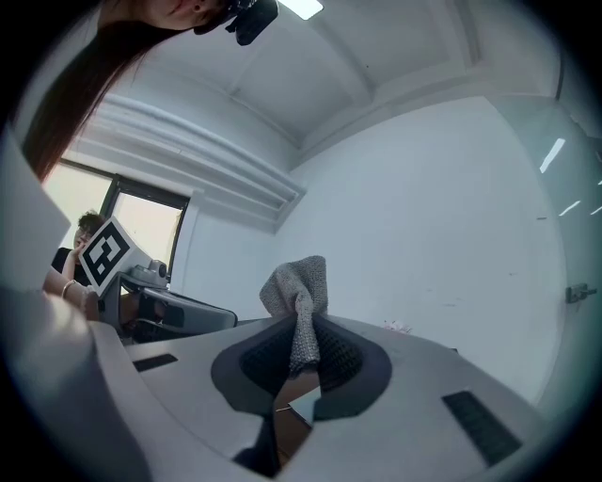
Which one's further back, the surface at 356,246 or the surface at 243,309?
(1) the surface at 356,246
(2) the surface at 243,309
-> 2
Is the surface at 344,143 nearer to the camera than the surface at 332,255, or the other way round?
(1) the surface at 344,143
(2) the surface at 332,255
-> 2
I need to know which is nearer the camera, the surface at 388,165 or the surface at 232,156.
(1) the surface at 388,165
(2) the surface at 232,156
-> 1
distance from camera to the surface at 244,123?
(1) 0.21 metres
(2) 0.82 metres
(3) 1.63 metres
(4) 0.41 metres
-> 3
